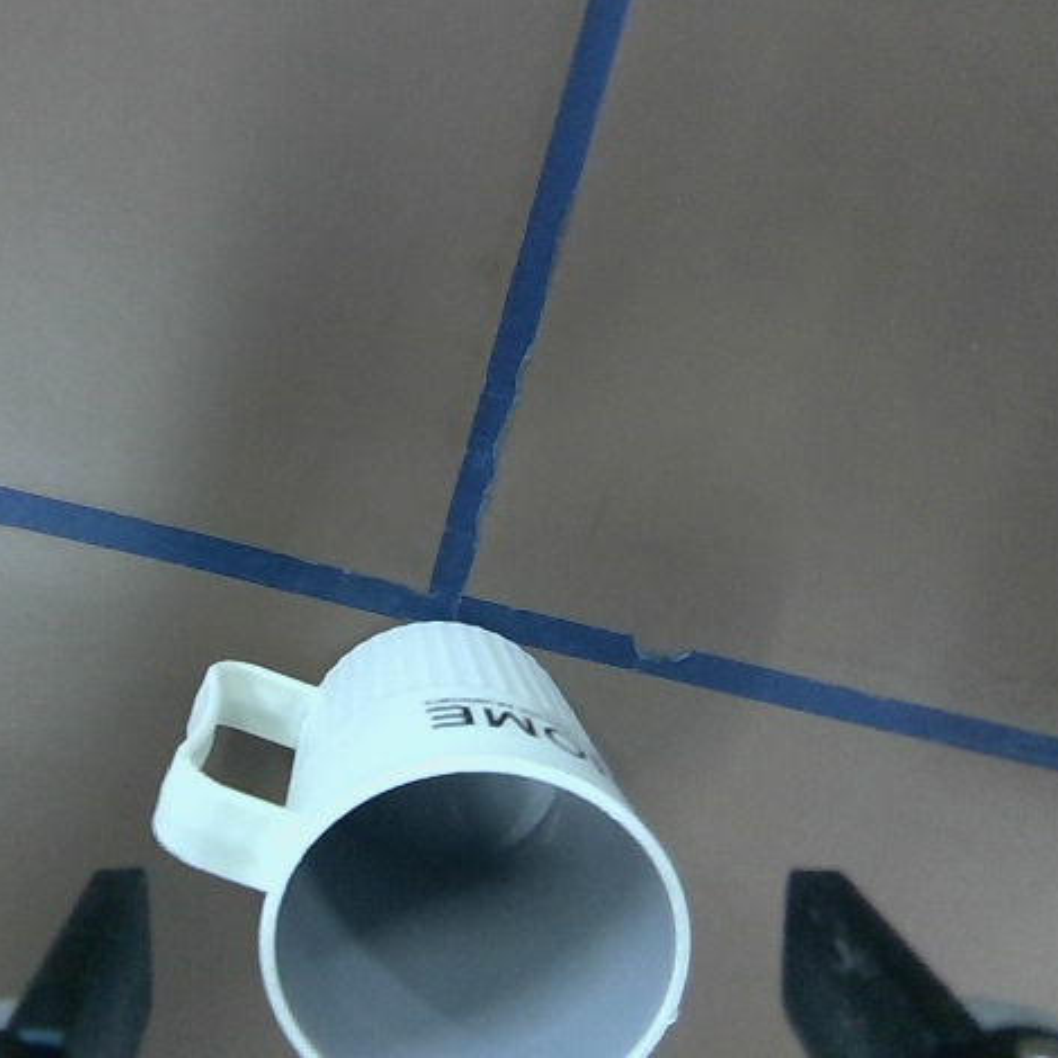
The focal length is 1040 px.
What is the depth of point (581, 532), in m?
0.290
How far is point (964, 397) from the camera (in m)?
0.284
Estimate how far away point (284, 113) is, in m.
0.266
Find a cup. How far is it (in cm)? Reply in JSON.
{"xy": [473, 901], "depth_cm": 27.7}
